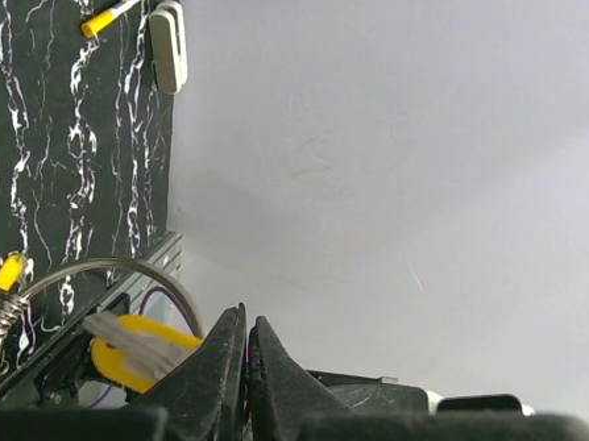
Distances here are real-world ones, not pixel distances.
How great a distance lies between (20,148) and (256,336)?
0.377m

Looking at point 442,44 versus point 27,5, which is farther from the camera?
point 442,44

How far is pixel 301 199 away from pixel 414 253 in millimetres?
186

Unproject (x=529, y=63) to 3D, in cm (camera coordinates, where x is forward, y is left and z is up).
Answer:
(65.3, -28.0, 18.7)

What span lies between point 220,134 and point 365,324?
0.379 m

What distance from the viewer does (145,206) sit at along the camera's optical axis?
70.3cm

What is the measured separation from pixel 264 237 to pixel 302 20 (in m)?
0.320

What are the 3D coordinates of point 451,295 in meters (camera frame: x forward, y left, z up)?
(0.795, -0.235, -0.114)

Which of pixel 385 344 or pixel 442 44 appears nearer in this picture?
pixel 442 44

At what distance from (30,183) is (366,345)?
23.67 inches

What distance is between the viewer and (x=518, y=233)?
73.7 cm

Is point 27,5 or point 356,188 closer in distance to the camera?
point 27,5

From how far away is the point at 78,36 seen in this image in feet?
1.521

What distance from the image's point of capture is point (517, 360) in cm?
81.6

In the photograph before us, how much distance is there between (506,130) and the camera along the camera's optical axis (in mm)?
687

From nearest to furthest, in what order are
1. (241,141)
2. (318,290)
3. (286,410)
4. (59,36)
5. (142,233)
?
(286,410)
(59,36)
(142,233)
(241,141)
(318,290)

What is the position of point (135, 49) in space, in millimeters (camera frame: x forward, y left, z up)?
(577, 179, 192)

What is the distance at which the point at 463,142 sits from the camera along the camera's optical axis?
704 mm

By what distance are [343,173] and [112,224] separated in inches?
12.97

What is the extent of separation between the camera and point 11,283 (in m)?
0.430

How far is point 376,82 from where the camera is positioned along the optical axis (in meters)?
0.696

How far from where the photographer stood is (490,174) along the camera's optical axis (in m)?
0.713

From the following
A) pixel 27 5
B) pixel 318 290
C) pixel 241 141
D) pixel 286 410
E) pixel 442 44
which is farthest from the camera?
pixel 318 290
